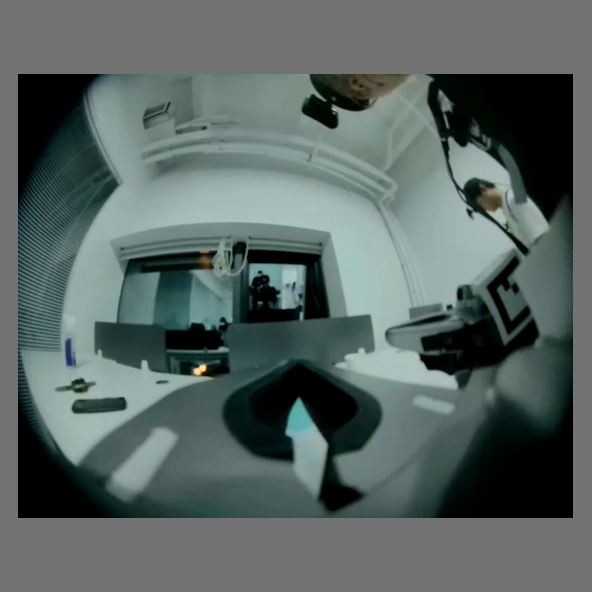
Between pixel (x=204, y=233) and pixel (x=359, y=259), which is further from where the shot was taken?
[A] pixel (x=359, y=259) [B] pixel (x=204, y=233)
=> [A]
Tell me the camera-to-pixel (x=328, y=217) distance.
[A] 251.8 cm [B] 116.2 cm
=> [B]
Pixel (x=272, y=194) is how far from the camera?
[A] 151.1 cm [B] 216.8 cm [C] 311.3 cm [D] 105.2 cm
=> [D]
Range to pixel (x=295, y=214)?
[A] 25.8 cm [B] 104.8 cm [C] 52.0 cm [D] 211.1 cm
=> [B]
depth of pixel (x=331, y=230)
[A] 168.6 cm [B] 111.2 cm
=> [B]
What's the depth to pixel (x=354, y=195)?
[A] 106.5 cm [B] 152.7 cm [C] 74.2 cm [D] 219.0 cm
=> [B]
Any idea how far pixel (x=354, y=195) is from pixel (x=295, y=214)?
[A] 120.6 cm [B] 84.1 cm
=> [A]
